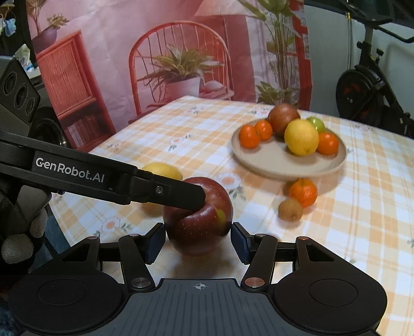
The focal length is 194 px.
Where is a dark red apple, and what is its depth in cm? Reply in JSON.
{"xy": [199, 219], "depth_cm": 12.3}
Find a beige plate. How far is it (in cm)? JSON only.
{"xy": [271, 160], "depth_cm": 28.3}
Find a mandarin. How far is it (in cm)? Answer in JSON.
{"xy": [303, 192], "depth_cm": 19.5}
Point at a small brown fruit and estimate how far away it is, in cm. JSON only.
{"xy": [290, 209], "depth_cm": 18.6}
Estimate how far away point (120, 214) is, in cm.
26.1
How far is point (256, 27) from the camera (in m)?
0.62
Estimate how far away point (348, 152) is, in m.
0.27
